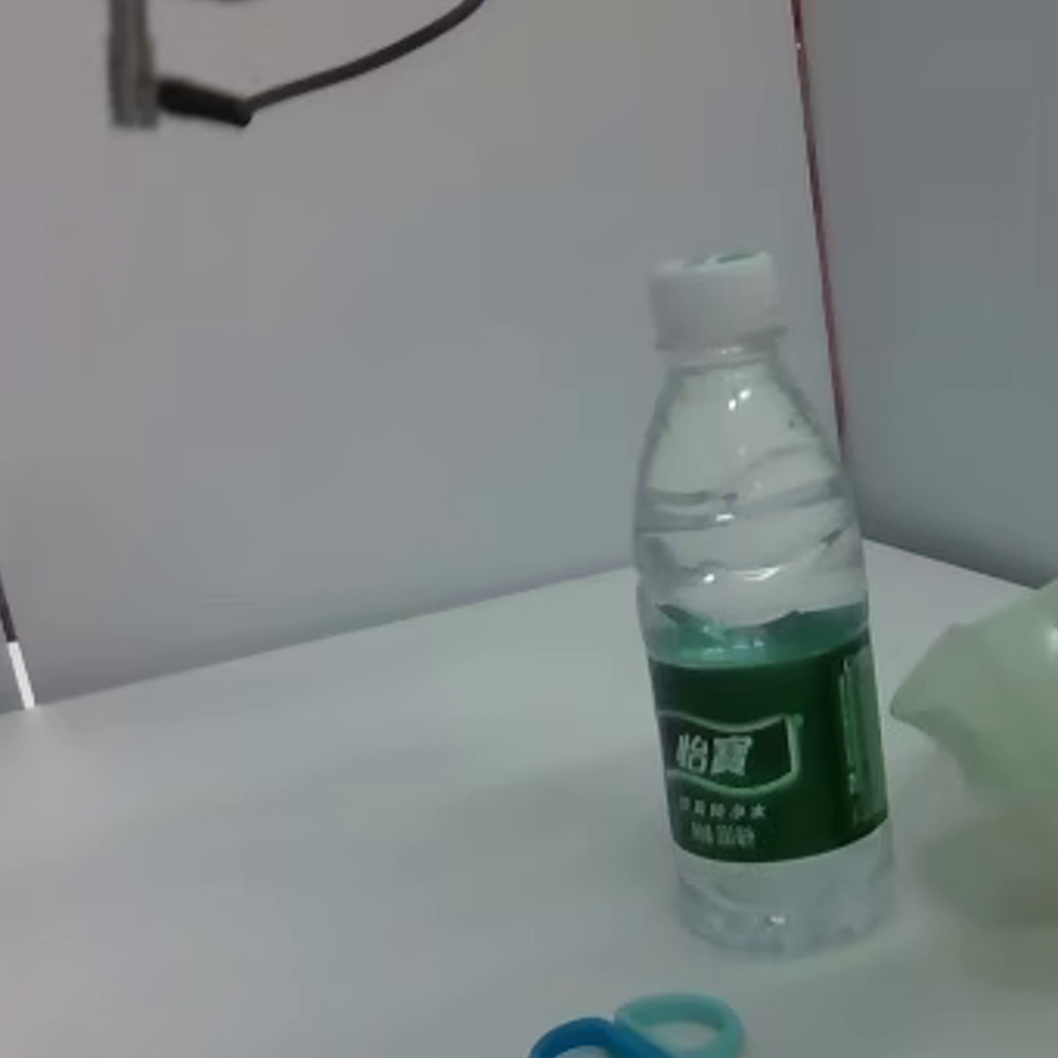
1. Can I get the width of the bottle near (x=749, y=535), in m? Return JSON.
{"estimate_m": 0.057}
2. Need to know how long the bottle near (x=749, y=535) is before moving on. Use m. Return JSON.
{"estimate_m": 0.179}
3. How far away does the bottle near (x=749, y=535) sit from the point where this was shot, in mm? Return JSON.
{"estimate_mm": 459}
